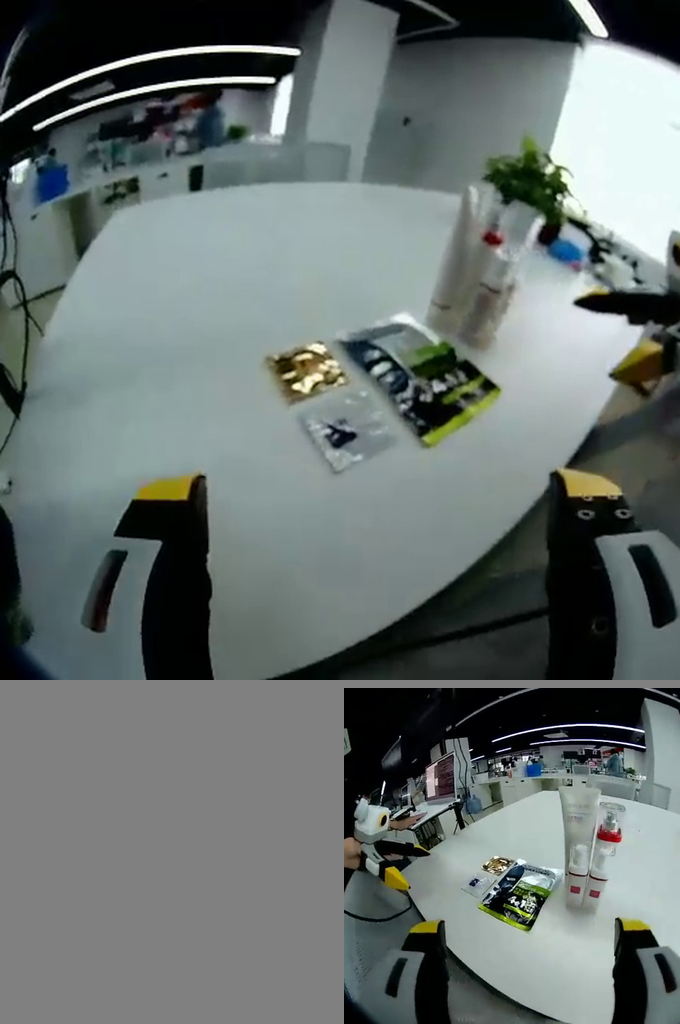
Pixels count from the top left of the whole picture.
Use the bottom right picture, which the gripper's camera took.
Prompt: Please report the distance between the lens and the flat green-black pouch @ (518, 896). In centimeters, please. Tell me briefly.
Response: The flat green-black pouch @ (518, 896) sits 27.1cm from the camera.

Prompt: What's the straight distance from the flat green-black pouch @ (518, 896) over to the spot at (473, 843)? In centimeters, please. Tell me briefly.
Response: Measured in 3D, the distance from the flat green-black pouch @ (518, 896) to the spot at (473, 843) is 30.8cm.

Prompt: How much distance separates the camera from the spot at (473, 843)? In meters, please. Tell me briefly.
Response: Along the camera's viewing axis, the spot at (473, 843) is 0.511m out.

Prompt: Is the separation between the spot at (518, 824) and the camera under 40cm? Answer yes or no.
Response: No

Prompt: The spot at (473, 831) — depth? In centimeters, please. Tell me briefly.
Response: From where the picture was taken, the spot at (473, 831) is about 60.5cm away.

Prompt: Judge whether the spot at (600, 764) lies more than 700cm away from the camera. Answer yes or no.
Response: No

